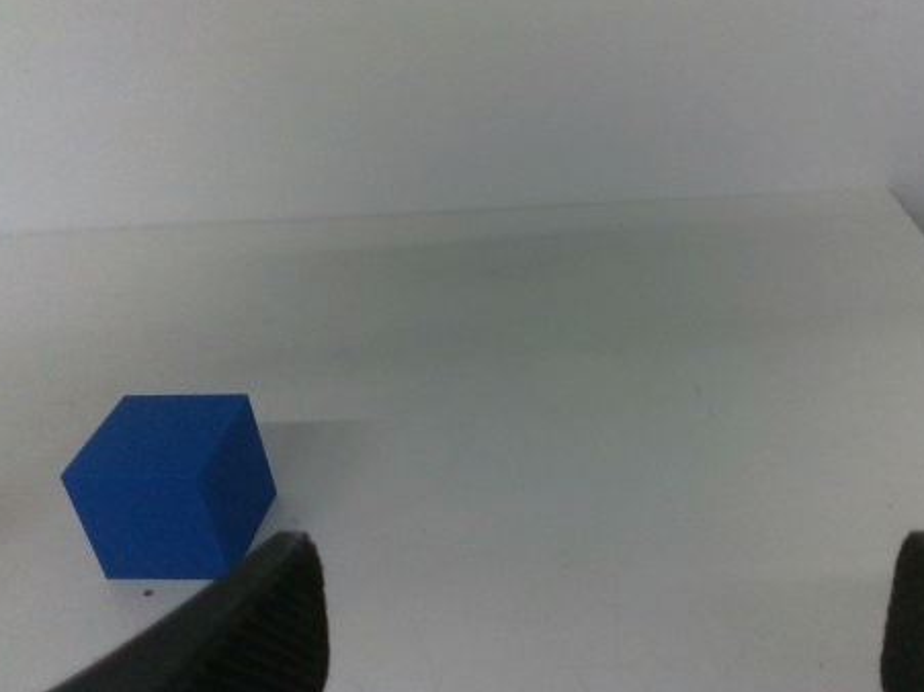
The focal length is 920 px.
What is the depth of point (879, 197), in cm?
61.4
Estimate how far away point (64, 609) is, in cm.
33.3
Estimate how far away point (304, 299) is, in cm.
53.4
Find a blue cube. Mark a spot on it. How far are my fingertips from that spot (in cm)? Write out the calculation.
Where the fingertips would meet: pixel (601, 610), depth ≈ 11.9 cm
Blue cube: pixel (171, 486), depth ≈ 31.6 cm
Forward = object depth - fingertip depth = 31.6 - 11.9 = 19.7 cm
Right of the fingertips ≈ -13.4 cm
Down from the fingertips ≈ 1.1 cm
Total distance = sqrt(forward^2 + right^2 + down^2) = sqrt(19.7^2 + (-13.4)^2 + 1.1^2) = 23.9 cm
